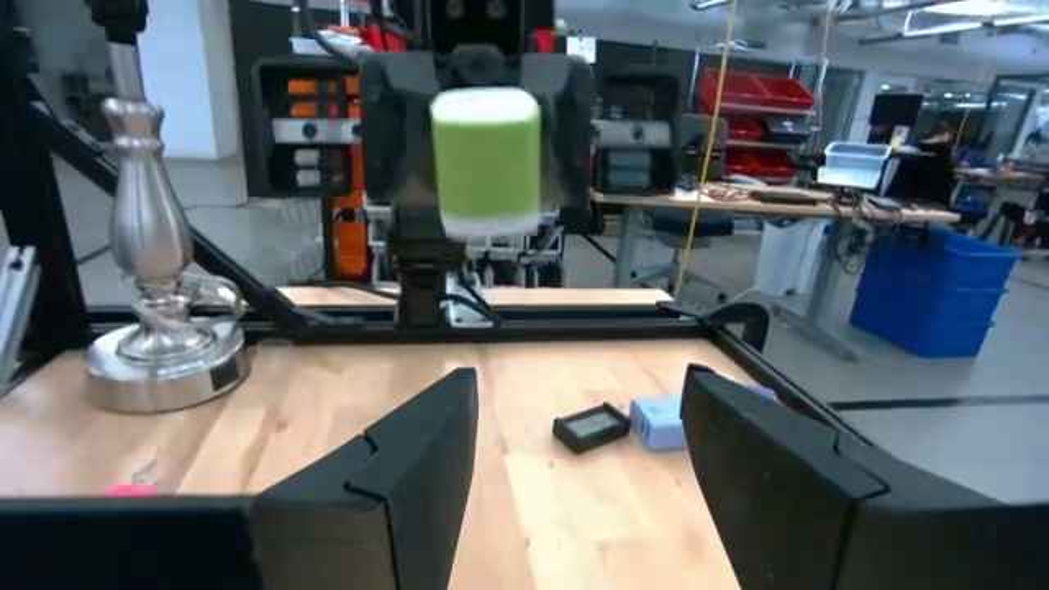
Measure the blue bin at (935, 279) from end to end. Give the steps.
Physical span ≈ 60.2 cm
Edges: (911, 351), (950, 233)
Apparent span = √((950 − 911)² + (351 − 233)²) = 124 px
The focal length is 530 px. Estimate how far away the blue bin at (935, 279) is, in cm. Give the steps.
Depth = focal length × physical span / apparent span = 530 × 60.2 / 124 = 257.3 cm
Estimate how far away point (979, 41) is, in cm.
470.1
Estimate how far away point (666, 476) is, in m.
0.41
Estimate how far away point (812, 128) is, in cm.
413.9
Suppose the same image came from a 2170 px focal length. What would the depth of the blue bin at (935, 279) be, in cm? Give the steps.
Depth = focal length × physical span / apparent span = 2170 × 60.2 / 124 = 1053.5 cm
